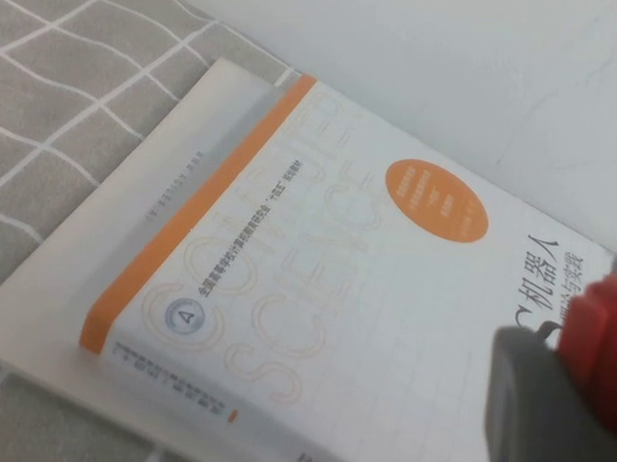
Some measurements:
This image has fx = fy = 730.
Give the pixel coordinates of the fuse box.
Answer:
Not in this picture
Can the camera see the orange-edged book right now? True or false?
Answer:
True
